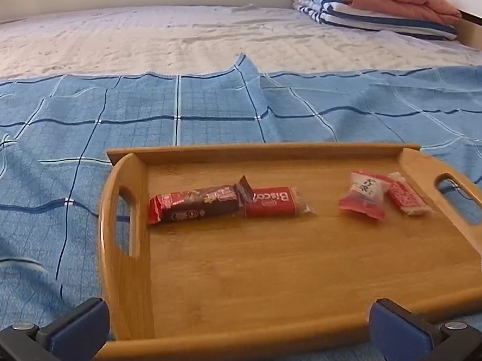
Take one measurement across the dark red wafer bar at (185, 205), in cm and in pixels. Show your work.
Actual size ~ 9.4 cm
Edge pixels: (148, 214), (253, 191)
Apparent size = sqrt((253 - 148)**2 + (214 - 191)**2) = 107 px
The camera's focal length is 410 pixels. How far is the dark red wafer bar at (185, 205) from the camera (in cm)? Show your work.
Distance = focal length * actual size / apparent size = 410 * 9.4 / 107 = 36.0 cm
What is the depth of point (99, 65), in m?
0.750
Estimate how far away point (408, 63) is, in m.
0.928
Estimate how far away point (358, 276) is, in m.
0.305
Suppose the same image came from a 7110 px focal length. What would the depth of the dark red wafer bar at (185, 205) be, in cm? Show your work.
Distance = focal length * actual size / apparent size = 7110 * 9.4 / 107 = 624.6 cm
